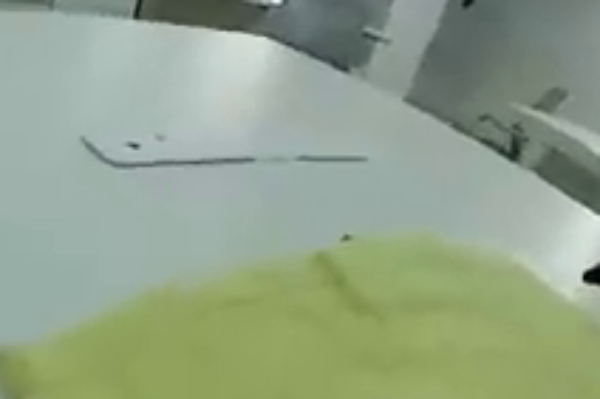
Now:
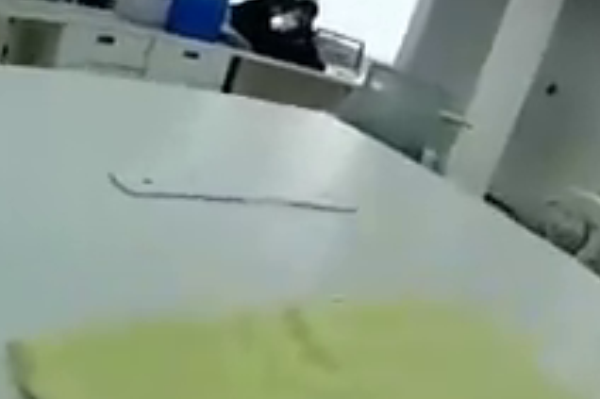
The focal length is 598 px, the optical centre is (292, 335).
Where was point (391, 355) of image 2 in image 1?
[513, 374]
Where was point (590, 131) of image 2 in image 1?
[508, 44]
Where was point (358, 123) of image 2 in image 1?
[289, 43]
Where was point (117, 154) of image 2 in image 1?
[79, 109]
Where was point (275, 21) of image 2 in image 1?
out of view
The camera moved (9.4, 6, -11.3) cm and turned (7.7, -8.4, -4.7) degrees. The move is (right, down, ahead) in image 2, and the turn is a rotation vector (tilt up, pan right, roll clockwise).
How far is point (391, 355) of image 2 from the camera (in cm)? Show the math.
In image 1: (513, 374)
Lens distortion: too large to triangulate
Depth ~ 39.4 cm
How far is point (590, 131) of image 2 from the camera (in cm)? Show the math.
In image 1: (508, 44)
Lens distortion: too large to triangulate
Depth ~ 444.0 cm
